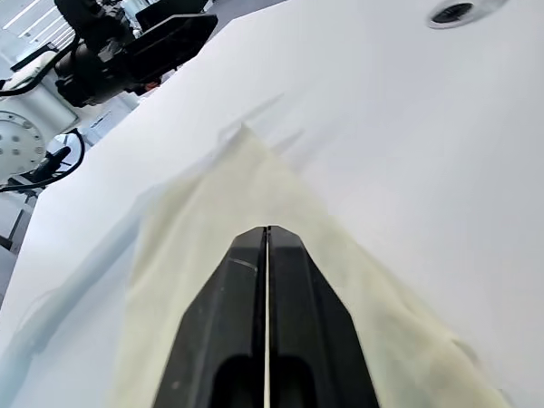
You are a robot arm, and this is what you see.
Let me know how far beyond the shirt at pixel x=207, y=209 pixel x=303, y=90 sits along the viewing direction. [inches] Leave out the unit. 2.4
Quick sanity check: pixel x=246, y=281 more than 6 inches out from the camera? Nope.
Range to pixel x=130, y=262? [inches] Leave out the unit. 10.0
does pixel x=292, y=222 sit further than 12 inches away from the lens Nope.
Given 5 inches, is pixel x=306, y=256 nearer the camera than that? Yep.
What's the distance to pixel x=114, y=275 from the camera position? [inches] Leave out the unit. 10.0
